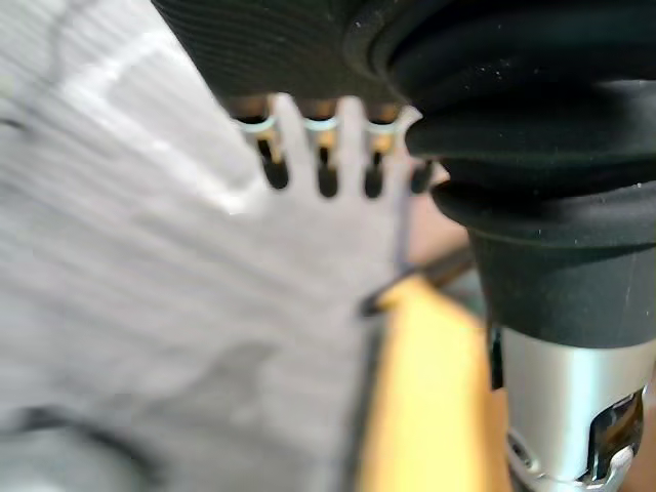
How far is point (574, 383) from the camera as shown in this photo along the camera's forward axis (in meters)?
0.062

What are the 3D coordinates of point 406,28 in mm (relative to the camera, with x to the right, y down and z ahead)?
(13, -44, 60)

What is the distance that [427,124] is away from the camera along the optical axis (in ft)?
0.213

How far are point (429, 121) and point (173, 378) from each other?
50.0 cm

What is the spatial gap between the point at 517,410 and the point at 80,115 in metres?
0.712

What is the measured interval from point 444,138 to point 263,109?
9.0 centimetres

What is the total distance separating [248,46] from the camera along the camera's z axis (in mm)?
82

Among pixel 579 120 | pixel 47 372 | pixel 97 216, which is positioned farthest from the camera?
pixel 97 216

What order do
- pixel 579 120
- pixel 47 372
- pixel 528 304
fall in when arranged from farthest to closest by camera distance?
pixel 47 372, pixel 528 304, pixel 579 120

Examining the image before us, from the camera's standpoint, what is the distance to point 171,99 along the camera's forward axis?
64.4cm

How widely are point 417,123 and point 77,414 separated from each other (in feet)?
1.631

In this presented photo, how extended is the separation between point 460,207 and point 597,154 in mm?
26

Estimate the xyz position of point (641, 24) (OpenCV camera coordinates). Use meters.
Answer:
(0.041, -0.032, 0.041)

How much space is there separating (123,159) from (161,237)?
6.18 inches

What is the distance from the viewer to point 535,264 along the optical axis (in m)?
0.060

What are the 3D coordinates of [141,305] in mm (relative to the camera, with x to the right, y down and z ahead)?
(-291, 71, 459)

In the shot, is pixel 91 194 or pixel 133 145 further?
pixel 133 145

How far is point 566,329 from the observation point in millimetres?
61

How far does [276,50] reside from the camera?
3.24 inches

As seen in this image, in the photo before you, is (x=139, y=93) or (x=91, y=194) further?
(x=139, y=93)

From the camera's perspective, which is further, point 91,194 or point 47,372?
point 91,194

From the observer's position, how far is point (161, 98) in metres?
0.631

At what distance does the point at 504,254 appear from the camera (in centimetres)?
6.5
